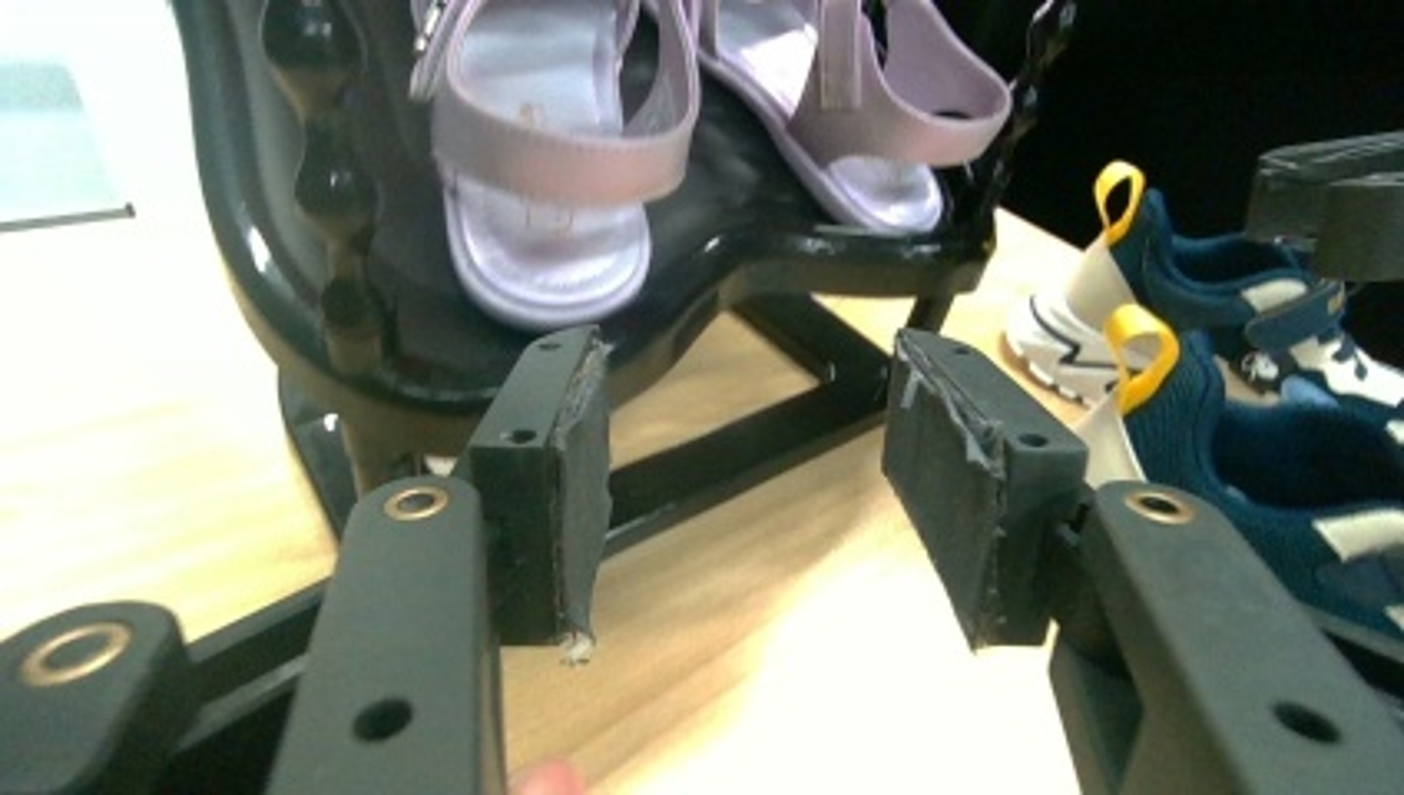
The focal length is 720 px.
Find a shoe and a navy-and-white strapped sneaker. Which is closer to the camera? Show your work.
Shoe: pixel (554, 170), depth ≈ 15.3 cm
Navy-and-white strapped sneaker: pixel (1230, 286), depth ≈ 33.8 cm
Comparison: 15.3 < 33.8
Answer: shoe
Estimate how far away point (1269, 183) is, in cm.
18.9
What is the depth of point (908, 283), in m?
0.259
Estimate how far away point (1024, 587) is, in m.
0.083
